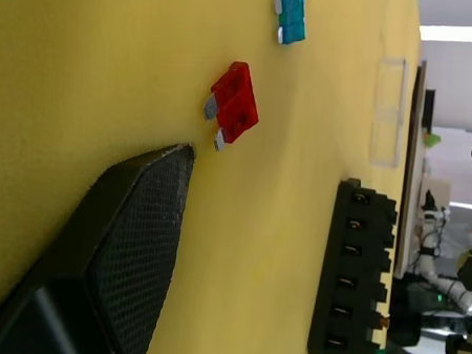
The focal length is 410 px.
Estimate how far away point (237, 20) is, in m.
0.112
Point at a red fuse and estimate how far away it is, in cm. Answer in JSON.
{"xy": [232, 103], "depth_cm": 10.6}
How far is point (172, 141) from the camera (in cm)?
9.1
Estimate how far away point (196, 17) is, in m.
0.094
